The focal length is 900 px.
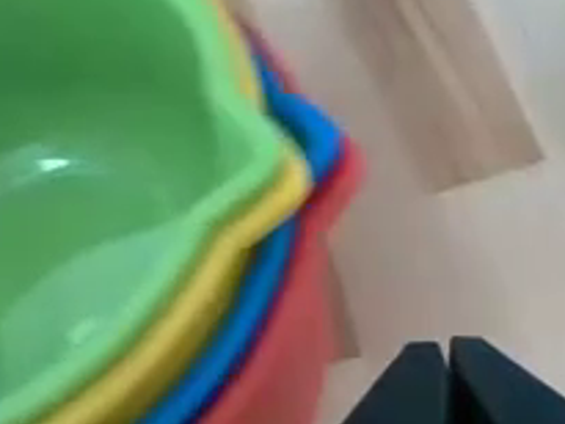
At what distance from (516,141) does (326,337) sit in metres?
0.052

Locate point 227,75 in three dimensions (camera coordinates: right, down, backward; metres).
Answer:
(-0.006, -0.015, -0.099)

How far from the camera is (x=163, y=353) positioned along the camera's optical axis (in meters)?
0.087

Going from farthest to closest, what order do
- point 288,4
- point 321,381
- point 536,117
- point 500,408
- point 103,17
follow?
point 288,4, point 536,117, point 321,381, point 103,17, point 500,408

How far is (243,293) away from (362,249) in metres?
0.068

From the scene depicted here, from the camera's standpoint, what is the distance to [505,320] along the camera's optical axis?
0.147m

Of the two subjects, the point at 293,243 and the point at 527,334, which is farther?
the point at 527,334

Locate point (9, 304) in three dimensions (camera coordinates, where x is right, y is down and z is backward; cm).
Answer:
(-3.9, 1.3, -13.1)

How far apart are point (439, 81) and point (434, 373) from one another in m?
0.094

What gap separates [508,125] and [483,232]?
2.4 cm

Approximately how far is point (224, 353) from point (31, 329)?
0.158 feet

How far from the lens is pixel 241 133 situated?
0.094 metres

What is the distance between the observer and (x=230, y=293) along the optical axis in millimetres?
92

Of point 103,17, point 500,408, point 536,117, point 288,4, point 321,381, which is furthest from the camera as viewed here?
point 288,4

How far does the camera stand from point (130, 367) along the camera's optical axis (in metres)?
0.086

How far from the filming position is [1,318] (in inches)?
5.12

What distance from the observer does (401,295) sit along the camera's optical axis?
0.500ft

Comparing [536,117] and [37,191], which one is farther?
[536,117]

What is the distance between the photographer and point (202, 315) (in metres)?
0.089

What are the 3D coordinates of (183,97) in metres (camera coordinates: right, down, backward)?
(-0.012, -0.015, -0.117)

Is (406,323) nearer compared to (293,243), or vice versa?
(293,243)

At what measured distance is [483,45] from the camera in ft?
0.584
